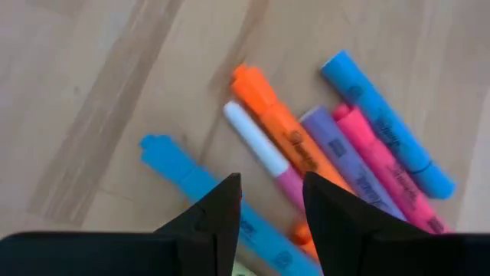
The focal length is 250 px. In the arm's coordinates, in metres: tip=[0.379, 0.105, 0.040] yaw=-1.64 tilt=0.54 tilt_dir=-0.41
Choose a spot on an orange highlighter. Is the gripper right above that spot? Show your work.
Orange highlighter: pixel (279, 126)
Spot straight below the gripper: (251, 179)
Gap right in the picture ~ 0.012 m
Gap up in the picture ~ 0.029 m
Picture right, in the arm's axes = (cos(yaw), sin(yaw)) = (cos(-1.64), sin(-1.64)) = (-0.069, -0.998)
Picture up, in the arm's axes = (-sin(yaw), cos(yaw)) = (0.998, -0.069)
Move = gap right * picture right + gap up * picture up = 0.012 * (-0.069, -0.998) + 0.029 * (0.998, -0.069) = (0.028, -0.014) m
Goal = tip + move = (0.379, 0.105) + (0.028, -0.014) = (0.407, 0.091) m
Length of the move = sqrt(0.028**2 + (-0.014)**2) = 0.031 m
Lined up (within 0.02 m)? 0.031 >= 0.02, so no
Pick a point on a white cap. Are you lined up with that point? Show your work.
White cap: pixel (256, 142)
Spot straight below the gripper: (251, 179)
Gap right in the picture ~ 0.000 m
Gap up in the picture ~ 0.020 m
Picture right, in the arm's axes = (cos(yaw), sin(yaw)) = (cos(-1.64), sin(-1.64)) = (-0.069, -0.998)
Picture up, in the arm's axes = (-sin(yaw), cos(yaw)) = (0.998, -0.069)
Move = gap right * picture right + gap up * picture up = 0.000 * (-0.069, -0.998) + 0.020 * (0.998, -0.069) = (0.020, -0.001) m
Goal = tip + move = (0.379, 0.105) + (0.020, -0.001) = (0.399, 0.104) m
Length of the move = sqrt(0.020**2 + (-0.001)**2) = 0.02002 m
Lined up (within 0.02 m)? 0.02002 >= 0.02, so no
